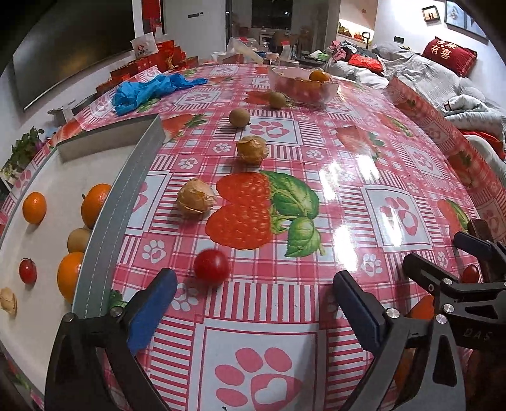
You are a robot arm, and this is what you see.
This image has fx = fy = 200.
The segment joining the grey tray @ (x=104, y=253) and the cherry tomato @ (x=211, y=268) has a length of 77 millimeters.
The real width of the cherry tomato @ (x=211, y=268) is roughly 21 millimeters.
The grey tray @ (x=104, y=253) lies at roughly 101 millimeters from the camera.
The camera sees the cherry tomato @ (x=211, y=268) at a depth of 100 millimeters.
